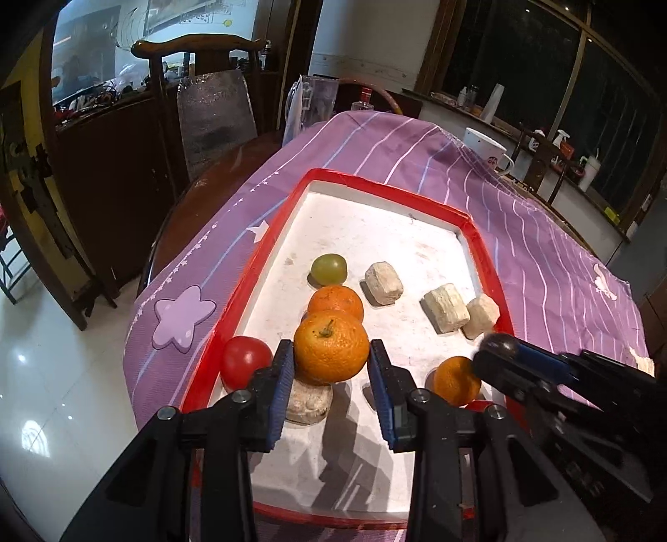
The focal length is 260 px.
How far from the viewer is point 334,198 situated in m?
0.284

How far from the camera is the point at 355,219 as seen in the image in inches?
10.38

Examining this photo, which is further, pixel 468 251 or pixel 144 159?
pixel 144 159

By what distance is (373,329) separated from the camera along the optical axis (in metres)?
0.180

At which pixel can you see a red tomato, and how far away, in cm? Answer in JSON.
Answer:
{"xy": [245, 360], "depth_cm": 12.3}

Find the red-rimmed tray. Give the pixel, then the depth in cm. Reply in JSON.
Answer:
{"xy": [475, 250], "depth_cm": 24.8}

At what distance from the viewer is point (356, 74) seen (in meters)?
1.295

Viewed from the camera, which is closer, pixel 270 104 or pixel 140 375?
pixel 140 375

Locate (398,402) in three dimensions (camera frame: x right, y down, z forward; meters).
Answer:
(0.022, 0.040, 0.075)

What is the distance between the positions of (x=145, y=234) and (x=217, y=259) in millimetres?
1035

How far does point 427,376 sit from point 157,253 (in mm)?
279

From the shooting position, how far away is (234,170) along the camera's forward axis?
14.10 inches

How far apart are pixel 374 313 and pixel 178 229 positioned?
0.235 m

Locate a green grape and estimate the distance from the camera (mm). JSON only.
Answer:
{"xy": [328, 267], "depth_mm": 185}

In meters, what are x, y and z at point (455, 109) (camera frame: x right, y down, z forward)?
(0.742, -1.026, 1.161)

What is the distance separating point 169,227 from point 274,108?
4.647ft

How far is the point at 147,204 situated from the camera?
836mm

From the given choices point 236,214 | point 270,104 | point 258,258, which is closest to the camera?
point 258,258

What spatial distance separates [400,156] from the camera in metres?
0.364

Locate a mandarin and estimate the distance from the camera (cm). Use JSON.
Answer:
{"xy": [332, 351], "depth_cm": 10.2}

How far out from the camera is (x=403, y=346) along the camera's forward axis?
0.175m
